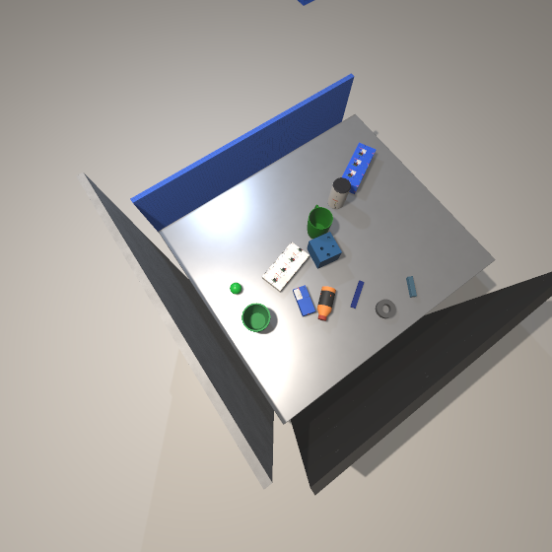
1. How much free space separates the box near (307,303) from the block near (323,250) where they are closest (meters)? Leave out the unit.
0.086
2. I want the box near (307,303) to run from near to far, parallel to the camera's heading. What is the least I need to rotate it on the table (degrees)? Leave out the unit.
20
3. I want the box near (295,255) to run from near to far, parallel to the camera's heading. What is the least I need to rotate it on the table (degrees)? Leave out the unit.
38
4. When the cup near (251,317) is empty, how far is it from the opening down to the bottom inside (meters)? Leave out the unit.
0.087
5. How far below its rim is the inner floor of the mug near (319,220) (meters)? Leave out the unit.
0.109
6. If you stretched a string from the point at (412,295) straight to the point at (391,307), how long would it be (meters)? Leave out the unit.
0.088
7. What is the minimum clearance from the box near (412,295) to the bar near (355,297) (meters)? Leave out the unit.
0.158
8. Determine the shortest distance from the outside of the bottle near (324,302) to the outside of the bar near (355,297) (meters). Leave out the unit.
0.067
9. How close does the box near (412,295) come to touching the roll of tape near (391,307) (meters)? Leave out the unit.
0.072
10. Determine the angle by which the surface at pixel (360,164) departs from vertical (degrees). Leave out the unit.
90
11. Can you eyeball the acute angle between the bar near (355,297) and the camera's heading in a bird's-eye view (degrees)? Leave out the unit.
21
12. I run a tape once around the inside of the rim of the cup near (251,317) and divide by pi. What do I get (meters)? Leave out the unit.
0.085
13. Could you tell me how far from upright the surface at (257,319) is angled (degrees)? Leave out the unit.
89
